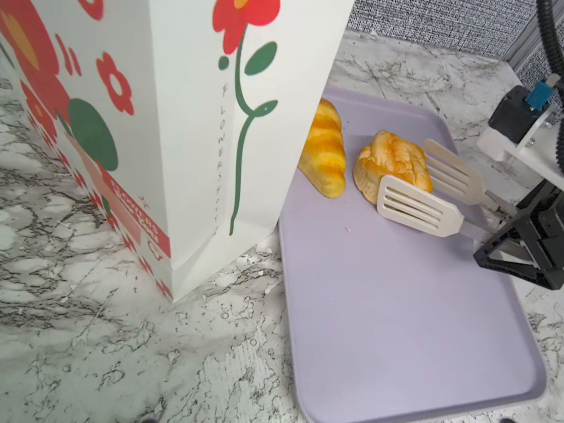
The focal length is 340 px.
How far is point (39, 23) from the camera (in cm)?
14.5
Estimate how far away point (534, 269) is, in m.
0.300
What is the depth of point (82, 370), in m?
0.225
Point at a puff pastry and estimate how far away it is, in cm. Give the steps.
Location: (396, 157)
Endpoints: (353, 172), (425, 157)
Apparent size = sqrt((425 - 353)^2 + (172 - 157)^2) = 74 px
Physical size: about 8.3 cm
Depth = focal length * physical size / apparent size = 340 * 8.3 / 74 = 38.1 cm
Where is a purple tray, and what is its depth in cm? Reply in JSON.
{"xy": [413, 342], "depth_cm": 32.0}
